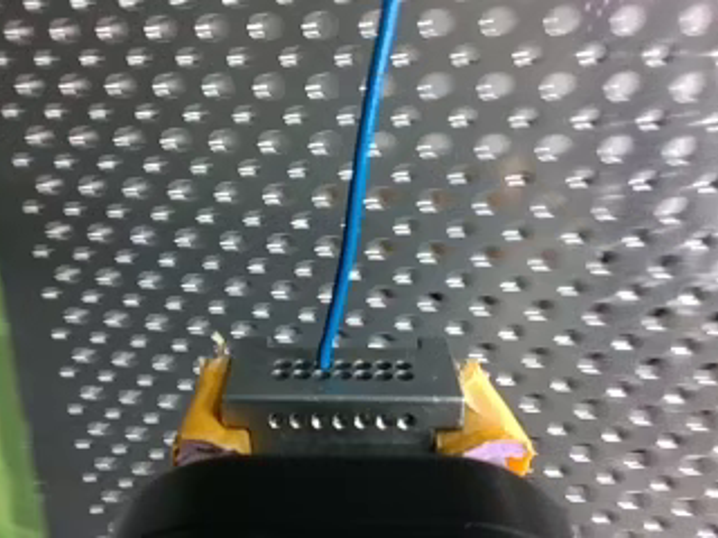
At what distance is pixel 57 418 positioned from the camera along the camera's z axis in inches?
12.81

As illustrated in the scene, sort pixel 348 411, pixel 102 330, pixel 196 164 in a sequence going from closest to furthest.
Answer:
pixel 348 411 < pixel 196 164 < pixel 102 330

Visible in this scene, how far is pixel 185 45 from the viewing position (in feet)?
0.812

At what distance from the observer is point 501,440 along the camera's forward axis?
0.114m

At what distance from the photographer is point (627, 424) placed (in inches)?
10.41

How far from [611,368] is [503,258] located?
5.9 centimetres

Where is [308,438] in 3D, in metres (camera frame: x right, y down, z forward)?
(-0.009, 0.029, 0.114)

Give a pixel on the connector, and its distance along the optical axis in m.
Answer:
(344, 388), 0.113 m

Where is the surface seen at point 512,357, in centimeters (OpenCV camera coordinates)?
(6.0, 3.4, 26.4)

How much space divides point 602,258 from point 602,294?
1.4 cm

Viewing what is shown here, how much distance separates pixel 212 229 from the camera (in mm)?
271

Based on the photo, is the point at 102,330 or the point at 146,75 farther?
the point at 102,330

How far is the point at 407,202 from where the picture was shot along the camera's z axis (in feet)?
0.824

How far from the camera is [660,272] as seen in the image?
0.242 meters

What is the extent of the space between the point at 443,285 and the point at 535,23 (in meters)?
0.096

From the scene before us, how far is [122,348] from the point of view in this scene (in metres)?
0.302

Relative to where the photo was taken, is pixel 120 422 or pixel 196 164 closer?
pixel 196 164

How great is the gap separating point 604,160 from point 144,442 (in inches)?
9.32
